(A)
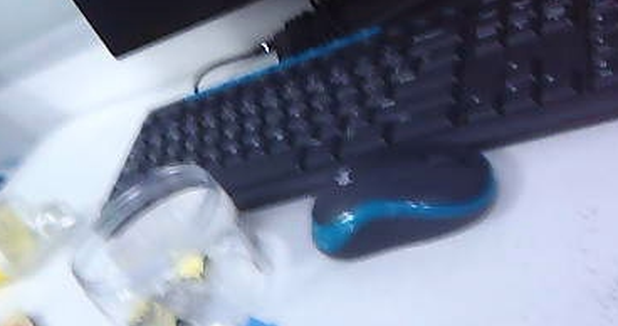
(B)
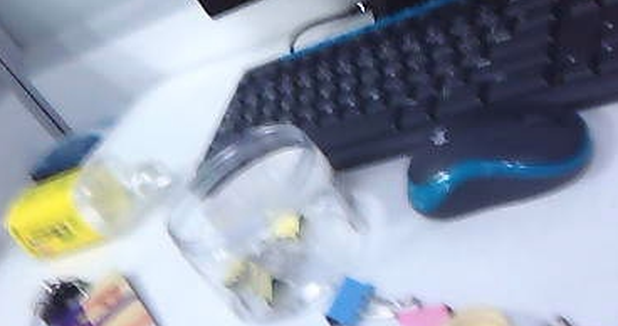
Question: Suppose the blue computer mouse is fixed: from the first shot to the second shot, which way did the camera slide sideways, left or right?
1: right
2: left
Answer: 2

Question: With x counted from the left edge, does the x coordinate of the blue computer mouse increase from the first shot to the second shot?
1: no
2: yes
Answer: 2

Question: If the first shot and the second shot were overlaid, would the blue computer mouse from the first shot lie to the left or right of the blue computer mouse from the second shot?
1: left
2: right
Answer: 1

